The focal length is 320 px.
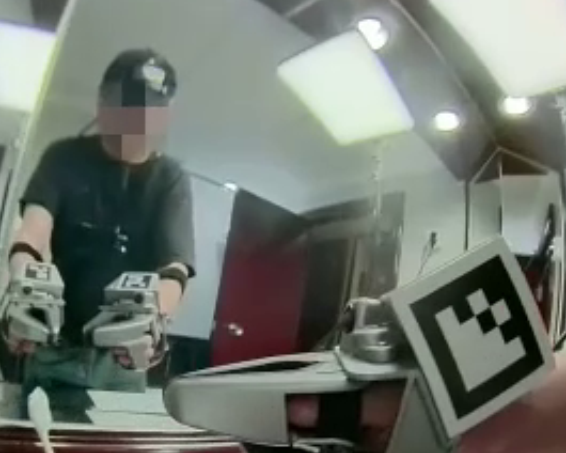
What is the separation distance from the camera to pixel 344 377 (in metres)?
0.142

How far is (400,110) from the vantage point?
1.139 metres

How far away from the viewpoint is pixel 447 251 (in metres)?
1.711

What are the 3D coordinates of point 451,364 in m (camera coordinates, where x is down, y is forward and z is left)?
(0.049, 0.126, -0.071)

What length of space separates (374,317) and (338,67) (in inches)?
39.64

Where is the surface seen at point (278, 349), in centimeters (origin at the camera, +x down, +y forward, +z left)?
(80.7, 210.8, -0.4)

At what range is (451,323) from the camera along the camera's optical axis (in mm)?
132

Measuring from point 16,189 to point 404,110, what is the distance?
1.150 metres

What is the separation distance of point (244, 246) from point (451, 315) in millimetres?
1970

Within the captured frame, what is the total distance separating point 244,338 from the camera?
1935 mm

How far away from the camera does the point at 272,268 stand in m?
2.191

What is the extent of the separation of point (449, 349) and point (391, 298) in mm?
31

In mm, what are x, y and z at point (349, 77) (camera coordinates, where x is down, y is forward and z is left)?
(-455, 1064, -217)

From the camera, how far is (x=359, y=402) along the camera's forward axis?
0.142 meters

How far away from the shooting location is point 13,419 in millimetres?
179

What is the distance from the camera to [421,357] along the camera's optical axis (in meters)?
0.126
